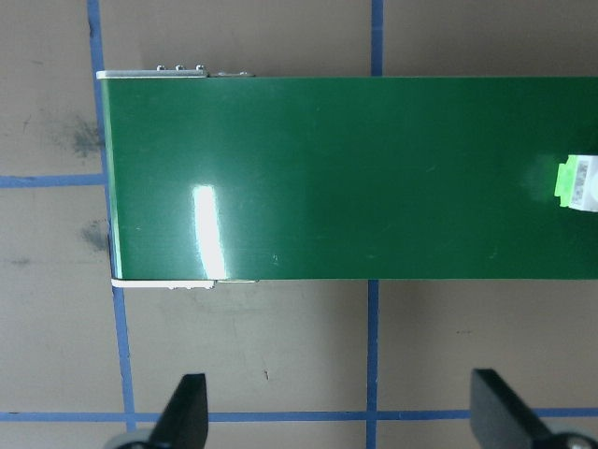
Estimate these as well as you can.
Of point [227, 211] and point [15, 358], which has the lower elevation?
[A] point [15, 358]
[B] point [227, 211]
[A] point [15, 358]
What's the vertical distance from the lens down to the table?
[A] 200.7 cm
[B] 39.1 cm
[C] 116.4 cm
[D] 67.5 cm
[B] 39.1 cm
